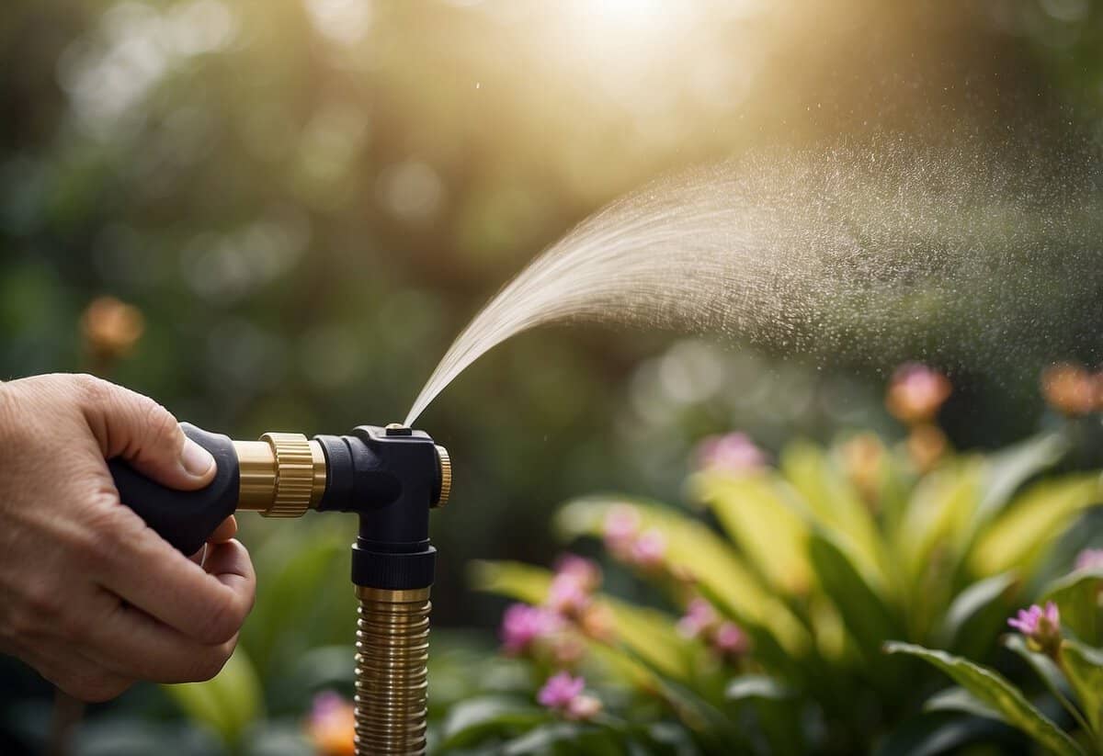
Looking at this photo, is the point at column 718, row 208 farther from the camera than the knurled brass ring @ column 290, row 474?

yes

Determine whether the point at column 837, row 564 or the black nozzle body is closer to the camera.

black nozzle body

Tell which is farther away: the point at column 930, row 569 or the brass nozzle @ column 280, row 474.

point at column 930, row 569

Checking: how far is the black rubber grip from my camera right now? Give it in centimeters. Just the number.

46.6

